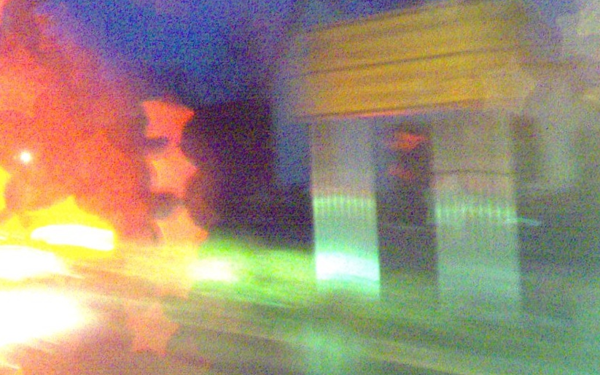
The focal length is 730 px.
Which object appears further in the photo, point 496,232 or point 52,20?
point 52,20

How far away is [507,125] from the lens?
20.4 ft

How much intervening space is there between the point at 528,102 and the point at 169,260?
420cm

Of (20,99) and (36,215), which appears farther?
(20,99)

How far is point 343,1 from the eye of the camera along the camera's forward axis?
22.6 ft

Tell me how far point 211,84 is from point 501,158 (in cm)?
4365

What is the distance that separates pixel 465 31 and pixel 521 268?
1.96 metres

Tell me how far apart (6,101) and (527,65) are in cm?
6038

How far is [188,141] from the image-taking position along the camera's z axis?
113ft

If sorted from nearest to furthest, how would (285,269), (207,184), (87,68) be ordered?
(285,269)
(207,184)
(87,68)

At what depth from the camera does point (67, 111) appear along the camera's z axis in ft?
215

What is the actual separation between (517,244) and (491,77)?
1337mm

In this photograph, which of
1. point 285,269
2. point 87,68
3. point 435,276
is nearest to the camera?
point 435,276

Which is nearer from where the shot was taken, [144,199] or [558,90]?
[558,90]

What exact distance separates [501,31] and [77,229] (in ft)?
12.3

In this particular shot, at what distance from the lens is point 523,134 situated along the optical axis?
6171mm

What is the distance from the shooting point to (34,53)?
60.8 metres

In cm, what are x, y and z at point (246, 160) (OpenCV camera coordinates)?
(-226, -110, 2996)

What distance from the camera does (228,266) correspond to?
7789 mm

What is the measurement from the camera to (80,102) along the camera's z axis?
206ft

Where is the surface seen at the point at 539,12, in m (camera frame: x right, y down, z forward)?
(1.87, -1.35, 5.98)

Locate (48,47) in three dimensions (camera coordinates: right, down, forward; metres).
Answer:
(-22.27, -12.06, 61.94)

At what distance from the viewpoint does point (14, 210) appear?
4610mm
